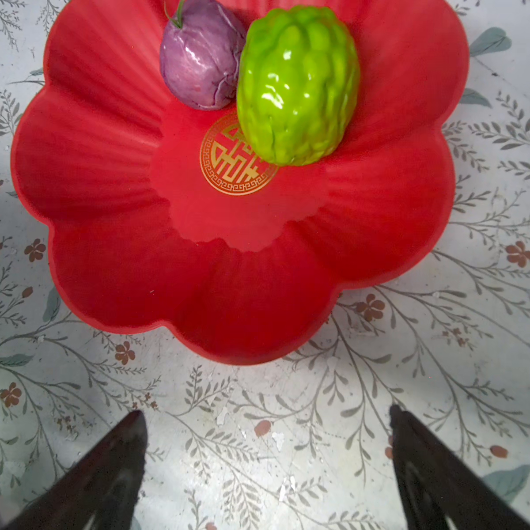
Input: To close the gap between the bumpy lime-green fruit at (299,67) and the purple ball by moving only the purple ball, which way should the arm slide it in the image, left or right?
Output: right
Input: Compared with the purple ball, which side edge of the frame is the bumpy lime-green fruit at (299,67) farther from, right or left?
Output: left
